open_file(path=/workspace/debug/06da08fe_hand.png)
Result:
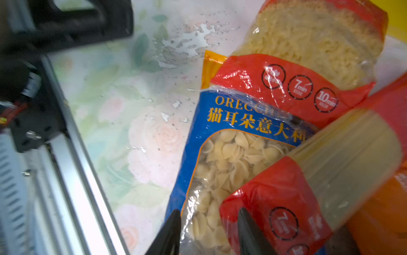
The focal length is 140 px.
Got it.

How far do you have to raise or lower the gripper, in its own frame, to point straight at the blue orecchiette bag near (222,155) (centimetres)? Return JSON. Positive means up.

{"up_cm": 0.7}

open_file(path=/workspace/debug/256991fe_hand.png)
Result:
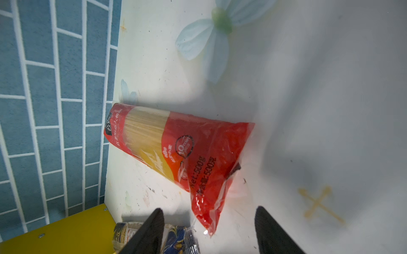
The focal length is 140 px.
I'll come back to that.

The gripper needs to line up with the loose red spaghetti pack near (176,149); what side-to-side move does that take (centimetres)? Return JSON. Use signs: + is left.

{"left_cm": 2.5}

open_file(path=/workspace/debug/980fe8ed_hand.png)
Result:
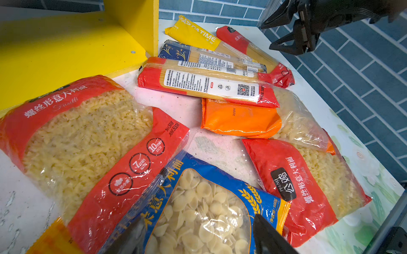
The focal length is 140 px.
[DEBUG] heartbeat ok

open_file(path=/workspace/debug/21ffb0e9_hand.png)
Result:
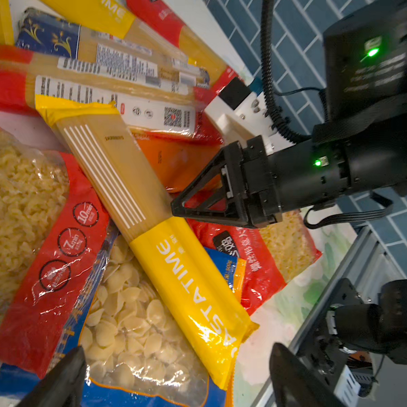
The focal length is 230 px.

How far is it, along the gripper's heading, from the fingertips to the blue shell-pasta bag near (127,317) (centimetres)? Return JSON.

{"estimate_cm": 9.1}

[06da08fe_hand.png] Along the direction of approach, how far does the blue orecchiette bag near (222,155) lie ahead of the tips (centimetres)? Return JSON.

{"estimate_cm": 5.4}

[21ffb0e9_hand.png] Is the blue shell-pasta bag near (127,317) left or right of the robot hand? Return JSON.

{"estimate": "left"}

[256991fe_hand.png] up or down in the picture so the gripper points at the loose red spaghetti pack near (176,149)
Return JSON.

{"estimate": "up"}

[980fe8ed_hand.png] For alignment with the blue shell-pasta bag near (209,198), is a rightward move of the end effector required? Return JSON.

{"estimate": true}

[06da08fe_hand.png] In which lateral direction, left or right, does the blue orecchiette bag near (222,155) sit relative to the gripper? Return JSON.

{"estimate": "right"}

